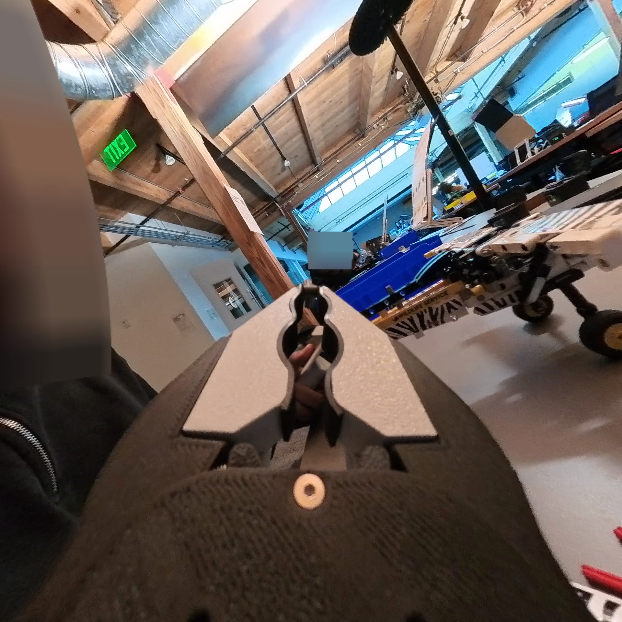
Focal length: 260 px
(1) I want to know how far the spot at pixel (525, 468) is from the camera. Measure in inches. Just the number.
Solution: 6
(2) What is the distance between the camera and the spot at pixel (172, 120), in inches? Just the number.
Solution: 79
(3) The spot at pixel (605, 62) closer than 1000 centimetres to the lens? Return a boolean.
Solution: True
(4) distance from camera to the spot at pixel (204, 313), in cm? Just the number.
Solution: 448
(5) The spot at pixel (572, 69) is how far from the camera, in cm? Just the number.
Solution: 447
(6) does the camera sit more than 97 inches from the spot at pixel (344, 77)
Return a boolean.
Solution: True
